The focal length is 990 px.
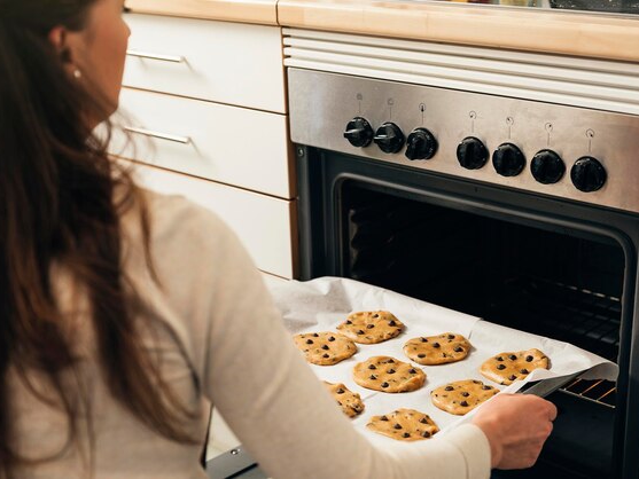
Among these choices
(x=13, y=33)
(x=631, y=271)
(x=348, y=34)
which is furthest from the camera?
(x=348, y=34)

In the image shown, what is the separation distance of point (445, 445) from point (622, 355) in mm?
545

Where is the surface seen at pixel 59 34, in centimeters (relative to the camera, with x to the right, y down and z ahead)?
(-19, -15, 71)

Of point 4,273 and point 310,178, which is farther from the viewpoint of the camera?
point 310,178

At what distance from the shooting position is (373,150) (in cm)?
164

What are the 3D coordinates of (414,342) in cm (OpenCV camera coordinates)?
(15, 17, 160)

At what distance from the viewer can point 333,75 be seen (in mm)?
1663

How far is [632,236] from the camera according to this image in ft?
4.45

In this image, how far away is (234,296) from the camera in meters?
0.74

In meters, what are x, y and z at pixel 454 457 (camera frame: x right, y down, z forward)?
(0.13, 0.21, 0.95)

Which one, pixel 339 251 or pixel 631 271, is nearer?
pixel 631 271

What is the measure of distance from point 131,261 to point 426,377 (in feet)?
2.88

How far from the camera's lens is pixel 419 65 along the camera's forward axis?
153 centimetres

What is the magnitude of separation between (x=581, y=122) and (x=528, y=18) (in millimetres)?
160

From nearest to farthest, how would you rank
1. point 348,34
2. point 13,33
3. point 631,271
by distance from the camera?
point 13,33 < point 631,271 < point 348,34

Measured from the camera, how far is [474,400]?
1420 millimetres

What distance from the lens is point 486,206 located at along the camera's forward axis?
1.54m

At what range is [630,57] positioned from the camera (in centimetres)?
125

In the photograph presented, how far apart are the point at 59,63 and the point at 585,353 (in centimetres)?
101

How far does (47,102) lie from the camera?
704mm

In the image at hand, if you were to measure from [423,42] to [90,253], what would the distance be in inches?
36.3

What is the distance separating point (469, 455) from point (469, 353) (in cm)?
61

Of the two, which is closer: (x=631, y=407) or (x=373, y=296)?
(x=631, y=407)
